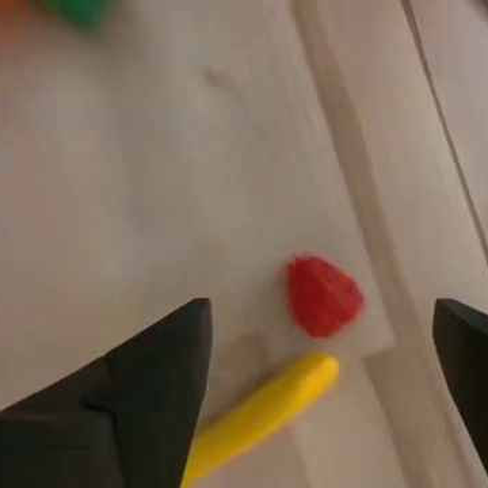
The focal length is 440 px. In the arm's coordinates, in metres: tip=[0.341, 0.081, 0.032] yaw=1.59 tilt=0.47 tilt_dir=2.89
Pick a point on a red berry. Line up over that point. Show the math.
Red berry: at (323, 297)
Spot straight below the gripper: (314, 310)
Error right in the picture ≈ 0.003 m
Error up in the picture ≈ 0.004 m
Picture right, in the arm's axes = (cos(yaw), sin(yaw)) = (cos(1.59), sin(1.59)) = (-0.019, 1.000)
Picture up, in the arm's axes = (-sin(yaw), cos(yaw)) = (-1.000, -0.019)
Move = error right × picture right + error up × picture up = 0.003 × (-0.019, 1.000) + 0.004 × (-1.000, -0.019) = (-0.004, 0.003) m
Goal = tip + move = (0.341, 0.081) + (-0.004, 0.003) = (0.337, 0.084) m
Length of the move = √((-0.004)² + 0.003²) = 0.005 m
Already lined up (within 0.02 m)? 0.005 < 0.02, so yes
